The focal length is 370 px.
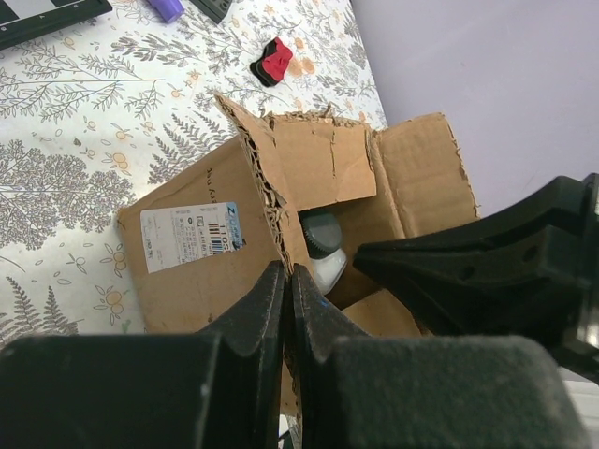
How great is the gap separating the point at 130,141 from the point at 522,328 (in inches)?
13.94

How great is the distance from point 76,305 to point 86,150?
5.44 inches

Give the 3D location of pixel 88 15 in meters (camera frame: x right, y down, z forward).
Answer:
(-0.191, -0.199, 0.340)

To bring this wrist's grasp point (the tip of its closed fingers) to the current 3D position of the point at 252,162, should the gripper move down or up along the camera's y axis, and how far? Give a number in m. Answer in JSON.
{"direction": "up", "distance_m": 0.042}

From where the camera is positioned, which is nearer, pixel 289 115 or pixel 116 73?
pixel 289 115

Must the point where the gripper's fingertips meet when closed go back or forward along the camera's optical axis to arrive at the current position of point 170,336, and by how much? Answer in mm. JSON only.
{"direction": "back", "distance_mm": 115}

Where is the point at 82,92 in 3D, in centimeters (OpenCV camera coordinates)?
(-19.6, -12.7, 34.0)

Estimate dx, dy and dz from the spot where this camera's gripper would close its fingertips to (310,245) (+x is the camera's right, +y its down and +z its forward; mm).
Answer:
(13, -7, 85)

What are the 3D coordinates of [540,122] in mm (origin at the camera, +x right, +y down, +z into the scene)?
(415, -177, 607)

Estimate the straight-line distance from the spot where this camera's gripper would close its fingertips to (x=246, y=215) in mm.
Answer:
47

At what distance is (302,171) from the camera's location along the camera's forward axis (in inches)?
7.84

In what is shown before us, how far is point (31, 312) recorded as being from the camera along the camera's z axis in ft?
0.902

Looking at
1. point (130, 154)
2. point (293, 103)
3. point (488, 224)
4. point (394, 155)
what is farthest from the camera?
point (293, 103)

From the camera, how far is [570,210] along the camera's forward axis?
0.469 ft

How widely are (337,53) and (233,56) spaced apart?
0.859 ft

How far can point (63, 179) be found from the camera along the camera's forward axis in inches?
12.26

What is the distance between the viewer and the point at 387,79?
772 millimetres

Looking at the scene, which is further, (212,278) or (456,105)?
(456,105)

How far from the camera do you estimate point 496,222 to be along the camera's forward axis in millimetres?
174

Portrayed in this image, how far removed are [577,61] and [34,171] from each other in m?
0.739

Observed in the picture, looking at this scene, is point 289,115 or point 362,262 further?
point 362,262

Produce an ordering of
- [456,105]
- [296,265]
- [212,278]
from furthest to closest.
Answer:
[456,105], [212,278], [296,265]

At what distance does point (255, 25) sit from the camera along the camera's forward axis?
0.531 meters

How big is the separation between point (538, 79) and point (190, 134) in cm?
57.2

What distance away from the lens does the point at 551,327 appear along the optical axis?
0.146 meters

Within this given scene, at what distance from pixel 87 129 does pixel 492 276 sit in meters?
0.346

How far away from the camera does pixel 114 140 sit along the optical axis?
35.0 cm
